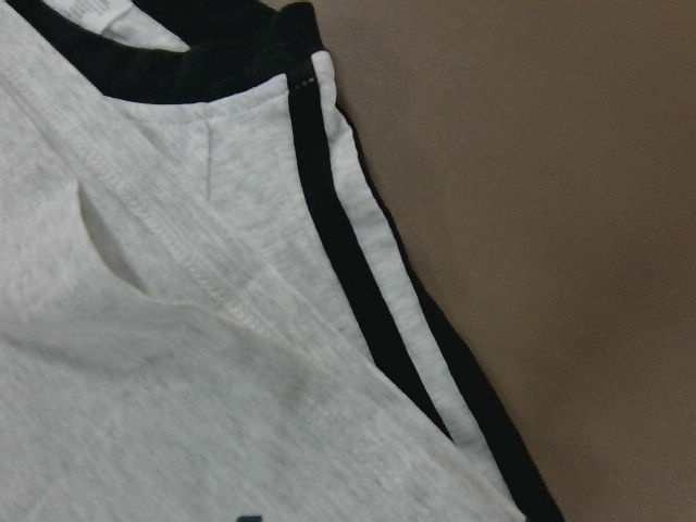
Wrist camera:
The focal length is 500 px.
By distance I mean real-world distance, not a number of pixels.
The distance of the point at (605,440) from the point at (446,74) is about 13 centimeters.
Straight-line distance, the point at (57,260) to the point at (536,66): 18 centimeters.
As far as I can tell, the point at (57,260) is 17 centimeters from the camera.
The camera sees the point at (536,66) at a depth of 17 centimeters.
The point at (545,125) lies at roughly 17 centimeters from the camera.
